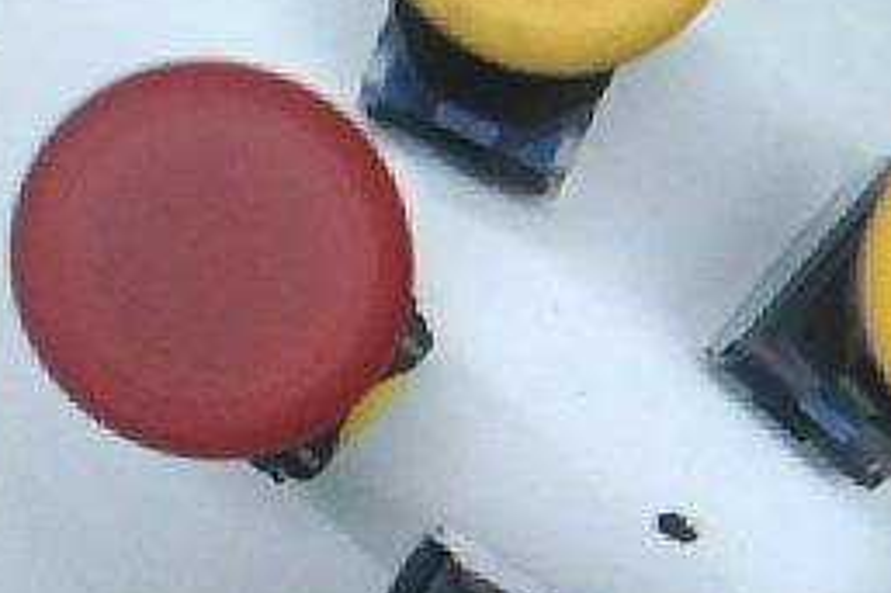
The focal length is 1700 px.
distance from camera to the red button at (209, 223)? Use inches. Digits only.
6.5

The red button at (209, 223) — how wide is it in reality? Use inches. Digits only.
1.5

